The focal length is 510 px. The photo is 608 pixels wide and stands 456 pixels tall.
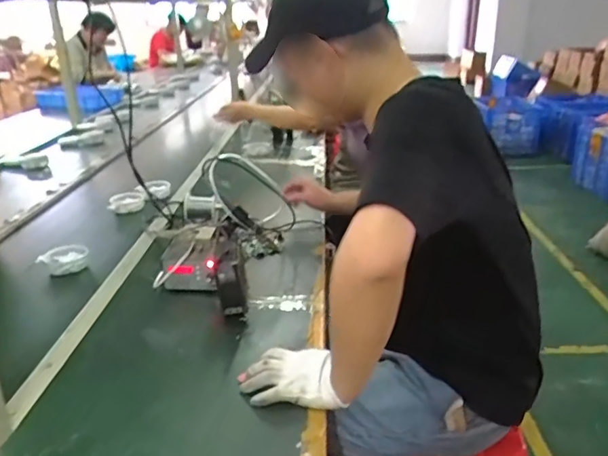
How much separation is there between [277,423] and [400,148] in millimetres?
433

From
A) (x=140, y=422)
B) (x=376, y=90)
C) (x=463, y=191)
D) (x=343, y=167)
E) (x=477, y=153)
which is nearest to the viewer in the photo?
(x=140, y=422)

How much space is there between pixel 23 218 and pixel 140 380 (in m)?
0.80

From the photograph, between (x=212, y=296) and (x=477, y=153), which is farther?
(x=212, y=296)

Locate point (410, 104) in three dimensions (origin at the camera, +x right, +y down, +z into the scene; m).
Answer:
(0.138, -0.159, 0.664)

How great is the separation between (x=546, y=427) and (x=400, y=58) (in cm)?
145.9

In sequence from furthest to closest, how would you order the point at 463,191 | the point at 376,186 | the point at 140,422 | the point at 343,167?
1. the point at 343,167
2. the point at 376,186
3. the point at 463,191
4. the point at 140,422

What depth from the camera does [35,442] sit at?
63.4 centimetres

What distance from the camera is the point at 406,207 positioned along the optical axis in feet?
3.07

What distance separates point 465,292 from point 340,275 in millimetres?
372

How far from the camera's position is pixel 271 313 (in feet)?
3.03

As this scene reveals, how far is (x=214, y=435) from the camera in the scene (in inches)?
25.20

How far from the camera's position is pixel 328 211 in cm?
129.1

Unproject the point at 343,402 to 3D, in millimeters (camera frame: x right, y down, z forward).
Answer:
(54, 237, 698)

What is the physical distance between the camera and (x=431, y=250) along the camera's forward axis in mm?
807

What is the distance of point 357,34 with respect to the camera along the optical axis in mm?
812

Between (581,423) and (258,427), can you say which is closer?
(258,427)

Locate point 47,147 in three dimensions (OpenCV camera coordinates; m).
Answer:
(-1.060, -0.332, 2.120)

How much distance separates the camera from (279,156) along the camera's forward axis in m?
2.02

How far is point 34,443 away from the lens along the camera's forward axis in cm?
63.1

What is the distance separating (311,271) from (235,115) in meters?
1.24

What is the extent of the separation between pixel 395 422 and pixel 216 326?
33.8 cm

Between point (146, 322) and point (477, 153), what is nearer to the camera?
point (477, 153)
